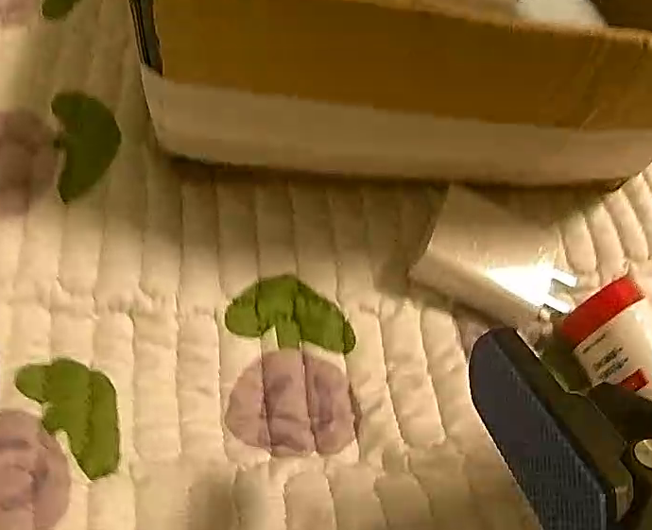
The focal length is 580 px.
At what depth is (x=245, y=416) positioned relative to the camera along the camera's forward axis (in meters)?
0.192

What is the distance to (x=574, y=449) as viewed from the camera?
79 millimetres

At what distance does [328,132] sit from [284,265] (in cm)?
5.6

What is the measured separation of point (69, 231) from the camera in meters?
0.197

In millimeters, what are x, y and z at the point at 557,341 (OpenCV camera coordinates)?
(93, 33, 220)

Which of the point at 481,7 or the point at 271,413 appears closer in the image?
the point at 271,413

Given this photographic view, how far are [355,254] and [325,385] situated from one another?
55mm

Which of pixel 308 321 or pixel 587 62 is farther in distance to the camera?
pixel 308 321

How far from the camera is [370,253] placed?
0.230 meters

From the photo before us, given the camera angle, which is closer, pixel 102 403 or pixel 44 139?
pixel 102 403

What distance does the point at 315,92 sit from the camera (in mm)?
171

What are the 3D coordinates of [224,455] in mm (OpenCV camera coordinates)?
(-31, 63, 181)

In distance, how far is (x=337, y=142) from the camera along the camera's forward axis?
0.641 feet

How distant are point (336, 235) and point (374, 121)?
6.0cm

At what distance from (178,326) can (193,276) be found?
0.020m

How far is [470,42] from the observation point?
0.150m

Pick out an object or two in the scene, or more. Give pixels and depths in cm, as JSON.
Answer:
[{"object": "box", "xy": [442, 68], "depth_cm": 16.0}, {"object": "bed quilt", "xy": [64, 238], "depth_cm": 19.5}]

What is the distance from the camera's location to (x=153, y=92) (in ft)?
0.571
